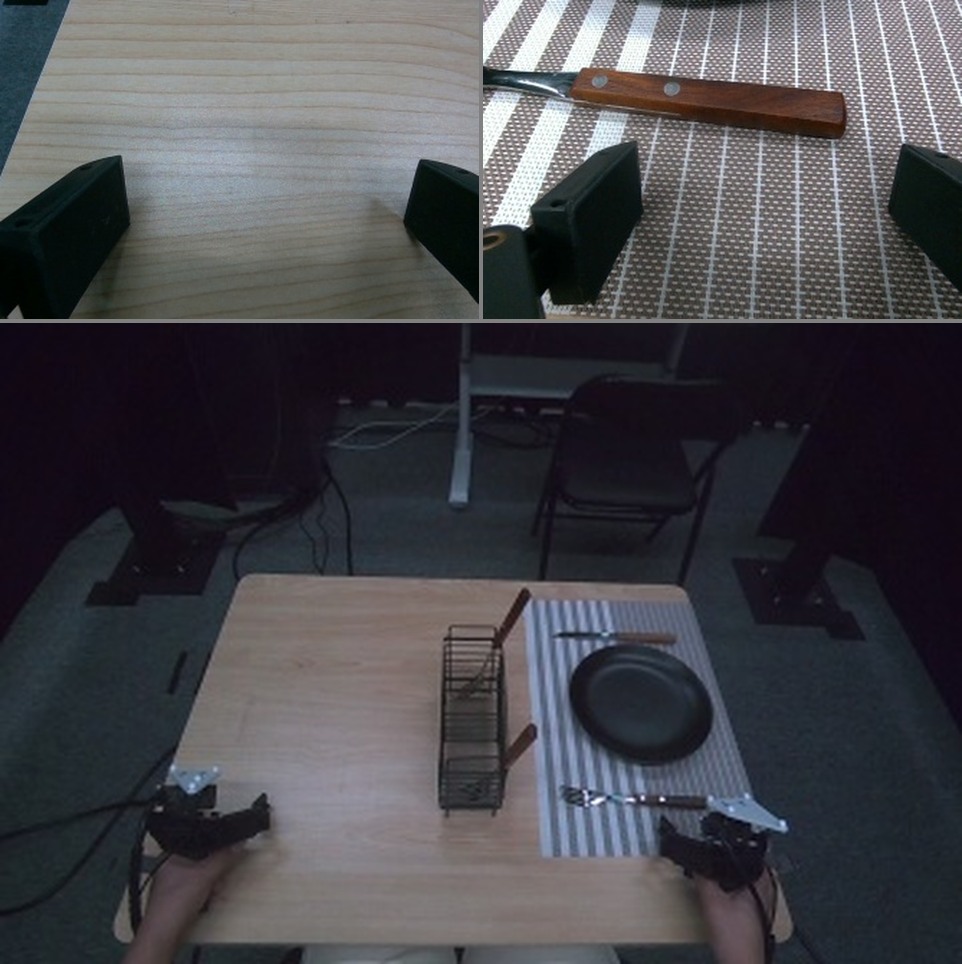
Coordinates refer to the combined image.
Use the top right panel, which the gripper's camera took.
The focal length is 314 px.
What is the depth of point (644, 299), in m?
0.088
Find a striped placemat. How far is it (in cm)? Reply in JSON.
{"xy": [775, 40], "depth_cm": 13.6}
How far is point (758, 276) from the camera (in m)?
0.091
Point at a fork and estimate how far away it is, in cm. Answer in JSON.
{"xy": [710, 102], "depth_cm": 11.0}
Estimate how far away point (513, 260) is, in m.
0.051
